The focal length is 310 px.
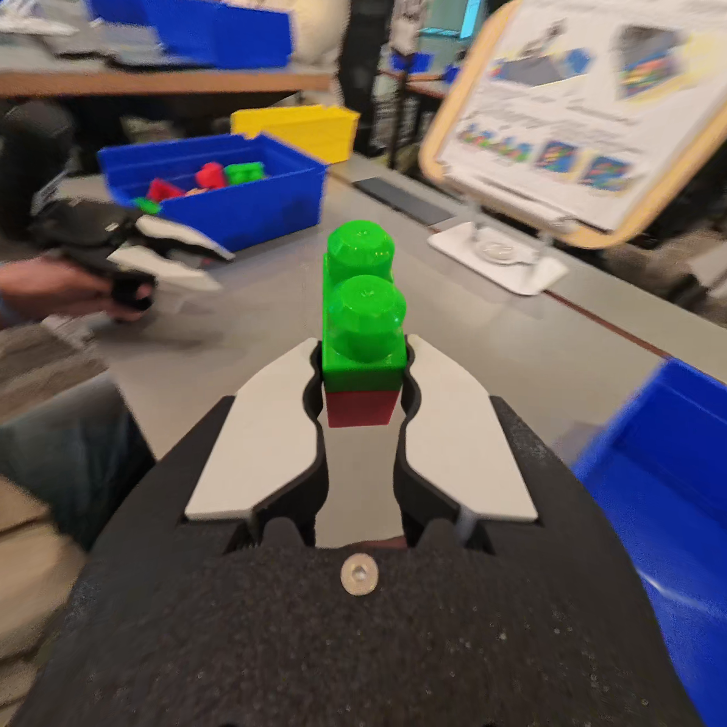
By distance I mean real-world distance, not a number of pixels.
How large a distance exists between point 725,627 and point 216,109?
1.160 meters

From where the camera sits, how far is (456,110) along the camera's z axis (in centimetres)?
47.8

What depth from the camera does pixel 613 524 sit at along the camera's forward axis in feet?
0.919

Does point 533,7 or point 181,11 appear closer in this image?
point 533,7

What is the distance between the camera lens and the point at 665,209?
1345 millimetres

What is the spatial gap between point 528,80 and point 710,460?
1.663 feet

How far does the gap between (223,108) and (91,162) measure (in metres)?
0.374

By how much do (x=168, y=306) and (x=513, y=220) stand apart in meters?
2.049

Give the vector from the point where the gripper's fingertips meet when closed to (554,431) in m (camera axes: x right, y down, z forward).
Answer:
(0.214, 0.086, 0.198)

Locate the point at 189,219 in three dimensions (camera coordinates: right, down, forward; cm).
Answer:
(-23.9, -19.9, 42.0)

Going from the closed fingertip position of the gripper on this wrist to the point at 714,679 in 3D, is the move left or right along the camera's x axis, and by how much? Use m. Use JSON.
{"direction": "right", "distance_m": 0.248}

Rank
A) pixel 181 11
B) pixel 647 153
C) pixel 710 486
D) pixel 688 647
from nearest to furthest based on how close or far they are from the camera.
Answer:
pixel 688 647
pixel 710 486
pixel 647 153
pixel 181 11

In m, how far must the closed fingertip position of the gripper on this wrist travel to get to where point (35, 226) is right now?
0.322

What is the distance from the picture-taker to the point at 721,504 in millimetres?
294

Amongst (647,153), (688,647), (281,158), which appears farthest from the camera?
(281,158)

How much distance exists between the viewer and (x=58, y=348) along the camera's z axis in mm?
1210

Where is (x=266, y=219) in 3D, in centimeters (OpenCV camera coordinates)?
(-16.1, -24.0, 50.6)

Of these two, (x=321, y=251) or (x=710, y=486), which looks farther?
(x=321, y=251)

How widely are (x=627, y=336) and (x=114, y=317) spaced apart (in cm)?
70.2

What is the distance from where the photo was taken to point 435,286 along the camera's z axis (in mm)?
503

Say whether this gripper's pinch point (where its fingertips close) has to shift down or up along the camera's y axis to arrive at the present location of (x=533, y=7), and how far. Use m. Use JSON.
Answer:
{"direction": "up", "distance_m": 0.471}

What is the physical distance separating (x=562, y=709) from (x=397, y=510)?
0.250 metres

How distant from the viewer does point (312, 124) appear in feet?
2.332

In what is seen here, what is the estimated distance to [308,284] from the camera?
0.471 meters

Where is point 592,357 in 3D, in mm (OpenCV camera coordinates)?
(321, -8, 428)

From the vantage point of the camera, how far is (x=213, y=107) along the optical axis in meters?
0.737

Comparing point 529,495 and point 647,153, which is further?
point 647,153
